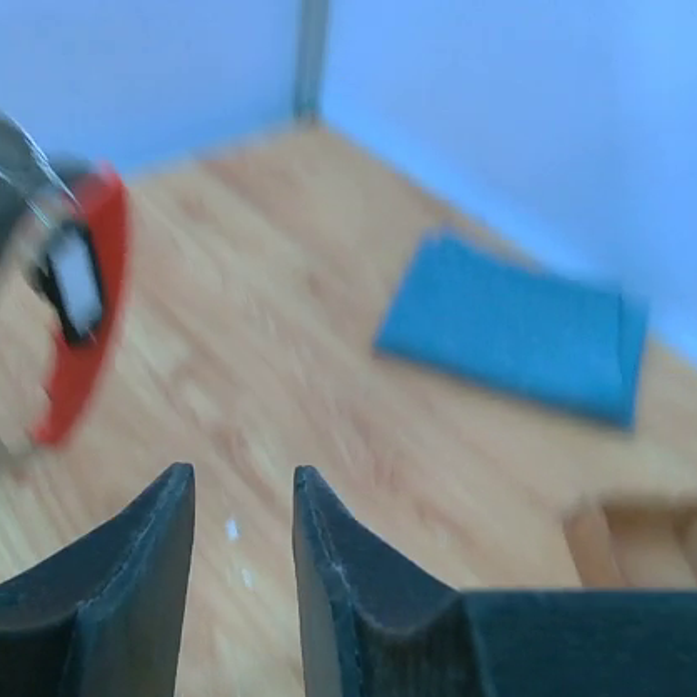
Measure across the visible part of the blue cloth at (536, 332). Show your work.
Real span ≈ 23.1 cm
Edge pixels: (401, 288), (638, 366)
Apparent span = √((638 − 401)² + (366 − 288)²) = 250 px
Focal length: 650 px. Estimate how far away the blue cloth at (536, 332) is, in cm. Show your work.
Depth = focal length × real span ÷ apparent span = 650 × 23.1 ÷ 250 = 60.1 cm
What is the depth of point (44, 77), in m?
0.727
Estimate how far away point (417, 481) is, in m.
0.527
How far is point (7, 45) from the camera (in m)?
0.686
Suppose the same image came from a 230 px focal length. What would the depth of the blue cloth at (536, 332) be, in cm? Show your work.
Depth = focal length × real span ÷ apparent span = 230 × 23.1 ÷ 250 = 21.3 cm
